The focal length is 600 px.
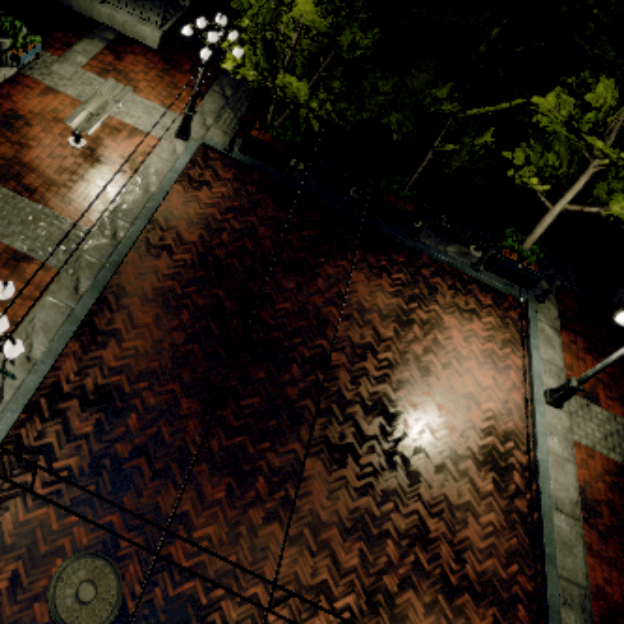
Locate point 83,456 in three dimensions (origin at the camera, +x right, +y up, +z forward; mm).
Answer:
(-3813, -2297, 10097)

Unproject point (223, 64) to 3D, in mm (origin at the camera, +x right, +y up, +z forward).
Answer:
(-2082, 5895, 13289)

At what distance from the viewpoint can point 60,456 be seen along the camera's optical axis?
995 centimetres

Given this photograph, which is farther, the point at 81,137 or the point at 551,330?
the point at 551,330

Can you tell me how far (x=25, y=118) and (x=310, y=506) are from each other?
10.6 meters

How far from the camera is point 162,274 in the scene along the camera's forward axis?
41.5 ft

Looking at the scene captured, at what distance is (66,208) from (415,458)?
8832mm

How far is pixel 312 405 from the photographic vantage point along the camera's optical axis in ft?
41.0

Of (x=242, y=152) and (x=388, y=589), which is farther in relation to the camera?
(x=242, y=152)

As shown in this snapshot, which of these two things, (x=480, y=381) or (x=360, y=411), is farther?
(x=480, y=381)

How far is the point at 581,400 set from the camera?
51.1 feet

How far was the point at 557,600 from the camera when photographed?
12324mm

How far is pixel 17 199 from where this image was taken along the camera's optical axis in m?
11.9

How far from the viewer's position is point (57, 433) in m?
10.1

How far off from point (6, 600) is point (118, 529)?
1749 millimetres

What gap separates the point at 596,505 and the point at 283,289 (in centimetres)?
766

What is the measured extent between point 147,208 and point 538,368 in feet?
32.8

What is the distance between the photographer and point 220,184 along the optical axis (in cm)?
1488

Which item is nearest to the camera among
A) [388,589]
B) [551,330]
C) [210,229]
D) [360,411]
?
[388,589]

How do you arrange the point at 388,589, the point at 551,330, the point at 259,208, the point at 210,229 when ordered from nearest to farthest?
the point at 388,589 < the point at 210,229 < the point at 259,208 < the point at 551,330

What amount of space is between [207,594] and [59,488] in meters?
2.78

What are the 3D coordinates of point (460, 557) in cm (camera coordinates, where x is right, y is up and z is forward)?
(251, -418, 1213)

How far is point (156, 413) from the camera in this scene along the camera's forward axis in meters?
11.0
